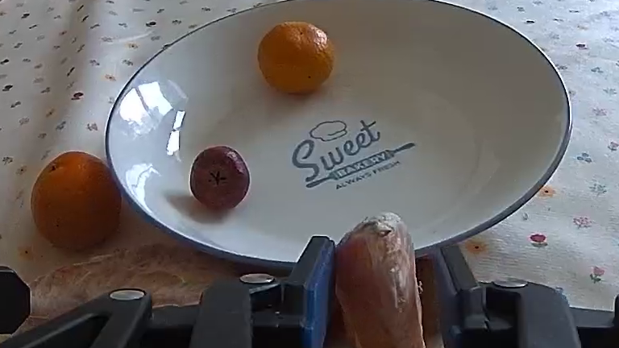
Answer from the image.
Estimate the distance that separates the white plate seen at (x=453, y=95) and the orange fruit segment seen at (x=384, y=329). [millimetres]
Around 202 millimetres.
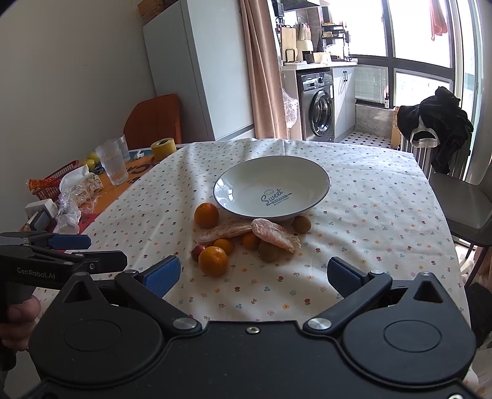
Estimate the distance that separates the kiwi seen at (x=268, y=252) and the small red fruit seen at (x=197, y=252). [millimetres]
Around 100 millimetres.
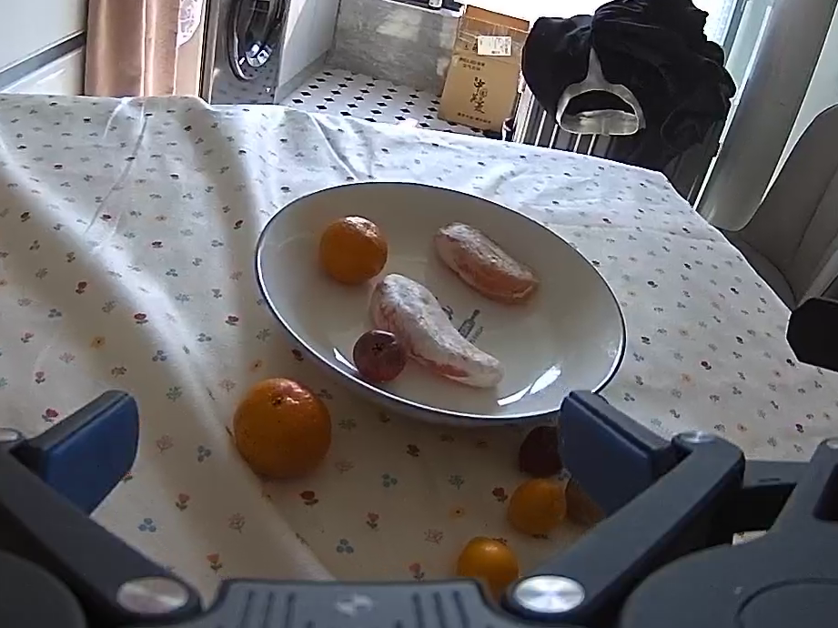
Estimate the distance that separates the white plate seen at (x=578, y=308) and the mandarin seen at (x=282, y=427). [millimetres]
Around 207 millimetres.
